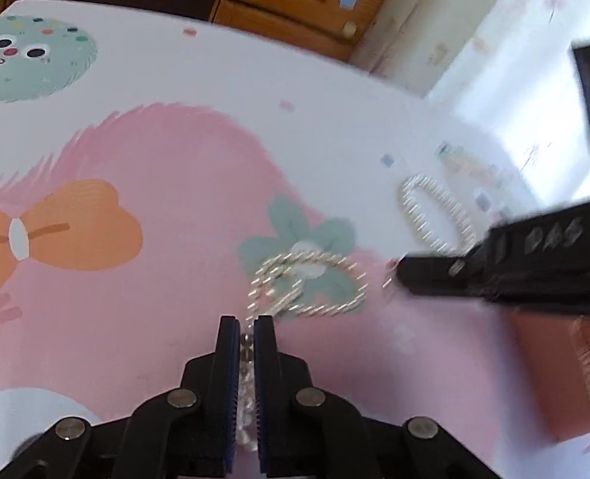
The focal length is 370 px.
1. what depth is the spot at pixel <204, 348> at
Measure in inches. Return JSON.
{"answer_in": 5.5}
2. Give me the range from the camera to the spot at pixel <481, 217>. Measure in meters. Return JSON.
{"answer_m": 0.319}
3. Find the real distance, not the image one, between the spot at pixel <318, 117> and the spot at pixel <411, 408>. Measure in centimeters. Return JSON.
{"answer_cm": 21.7}
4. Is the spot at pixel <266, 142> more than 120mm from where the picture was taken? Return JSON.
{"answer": true}
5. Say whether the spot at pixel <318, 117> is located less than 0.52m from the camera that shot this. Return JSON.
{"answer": true}
